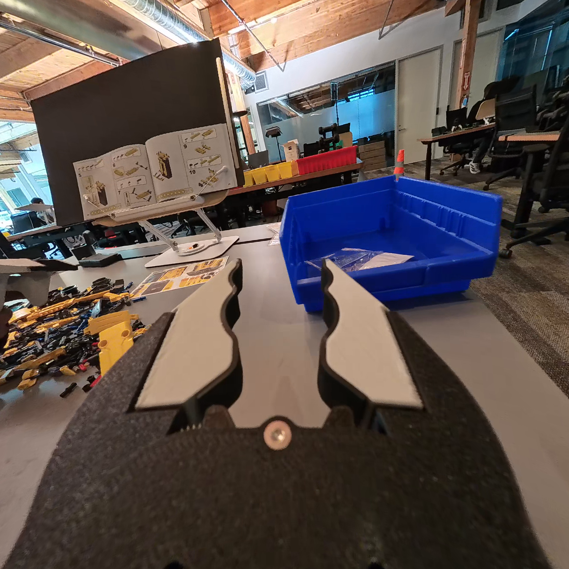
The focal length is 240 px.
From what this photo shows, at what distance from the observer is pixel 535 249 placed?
1.671 metres

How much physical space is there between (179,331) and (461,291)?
0.306 m

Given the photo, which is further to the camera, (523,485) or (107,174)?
(107,174)

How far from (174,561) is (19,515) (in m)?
0.235

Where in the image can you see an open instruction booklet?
[154,172]

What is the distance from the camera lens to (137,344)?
0.079m

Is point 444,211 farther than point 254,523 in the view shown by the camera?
Yes

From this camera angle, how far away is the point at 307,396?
0.649ft

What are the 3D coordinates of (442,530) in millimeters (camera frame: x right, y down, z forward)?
(26, 41, 40)

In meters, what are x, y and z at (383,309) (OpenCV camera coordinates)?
(0.039, 0.010, 0.095)

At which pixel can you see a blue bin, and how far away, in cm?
(400, 228), 44.4 cm

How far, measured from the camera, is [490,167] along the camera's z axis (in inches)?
137.52

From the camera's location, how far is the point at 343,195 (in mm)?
482

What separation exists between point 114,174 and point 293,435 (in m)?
0.657

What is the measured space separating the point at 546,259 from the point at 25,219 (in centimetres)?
582.5

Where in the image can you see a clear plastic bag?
(357, 255)

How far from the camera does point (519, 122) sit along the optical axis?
2.669 m

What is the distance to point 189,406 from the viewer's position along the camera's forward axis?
6.2 cm

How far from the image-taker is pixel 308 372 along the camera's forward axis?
217 mm

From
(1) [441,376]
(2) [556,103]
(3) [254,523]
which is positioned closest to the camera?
(3) [254,523]

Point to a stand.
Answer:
(191, 249)
